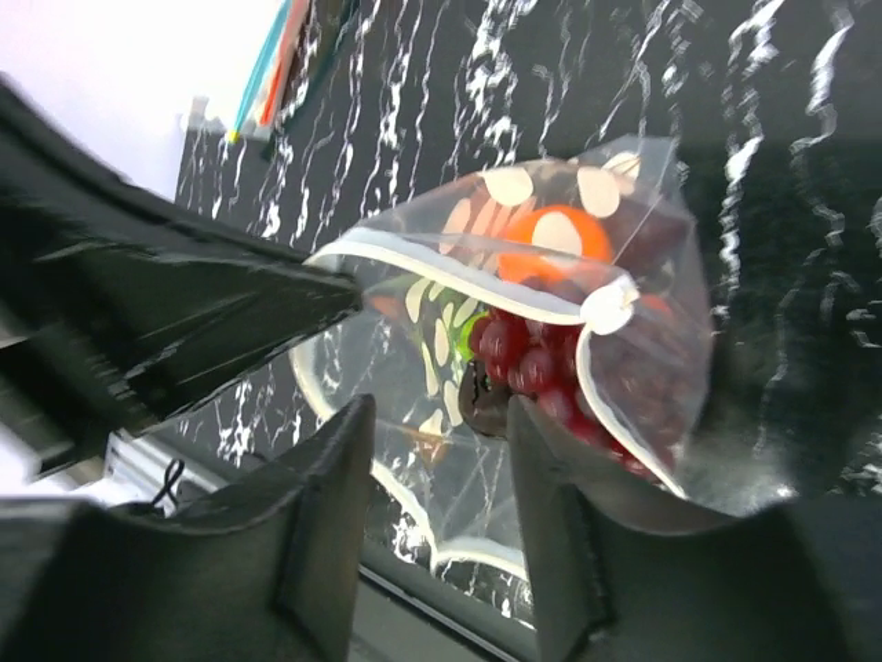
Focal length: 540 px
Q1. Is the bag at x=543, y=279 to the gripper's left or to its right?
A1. right

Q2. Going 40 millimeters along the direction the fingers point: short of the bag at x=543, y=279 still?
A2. yes

